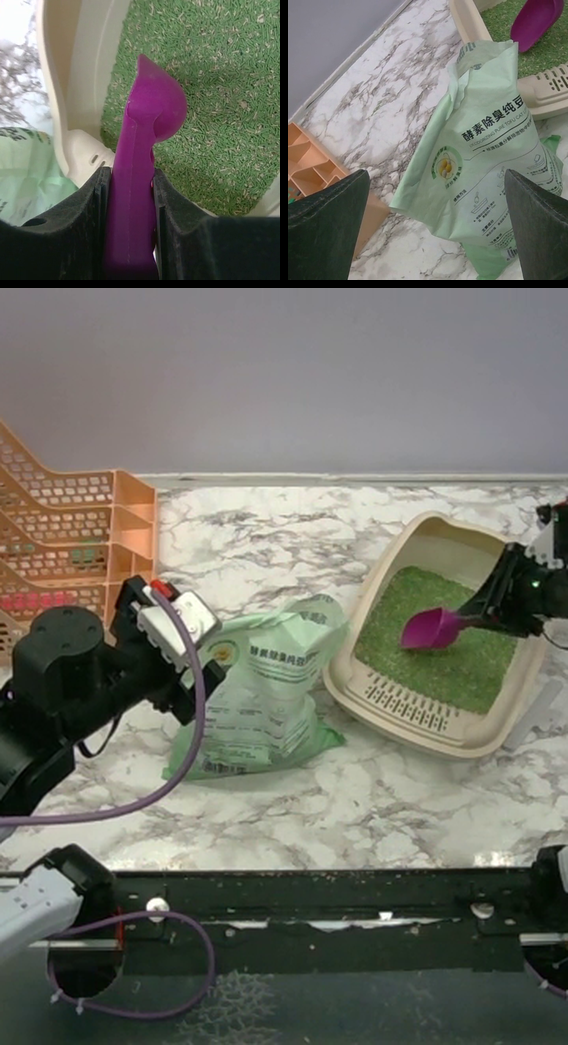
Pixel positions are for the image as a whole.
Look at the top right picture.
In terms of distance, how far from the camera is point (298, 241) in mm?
81

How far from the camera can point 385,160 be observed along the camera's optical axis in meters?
0.528

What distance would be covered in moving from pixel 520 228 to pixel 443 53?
52.7 cm

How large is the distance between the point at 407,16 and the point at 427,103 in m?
0.286

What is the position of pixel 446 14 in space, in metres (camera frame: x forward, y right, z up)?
(0.630, 0.047, 0.313)

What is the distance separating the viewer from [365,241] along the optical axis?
18.41 inches

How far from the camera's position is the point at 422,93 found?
0.561 metres

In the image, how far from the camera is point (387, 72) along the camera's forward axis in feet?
2.037

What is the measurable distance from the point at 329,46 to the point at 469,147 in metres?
0.533

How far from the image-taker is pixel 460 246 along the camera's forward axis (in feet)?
1.352

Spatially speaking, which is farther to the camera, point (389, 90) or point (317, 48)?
point (317, 48)

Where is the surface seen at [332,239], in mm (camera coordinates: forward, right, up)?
(103, -38, -40)

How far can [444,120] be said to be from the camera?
0.257 meters

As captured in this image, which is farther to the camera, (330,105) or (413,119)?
(330,105)

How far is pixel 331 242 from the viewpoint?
10.2 cm

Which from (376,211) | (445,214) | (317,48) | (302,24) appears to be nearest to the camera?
(445,214)
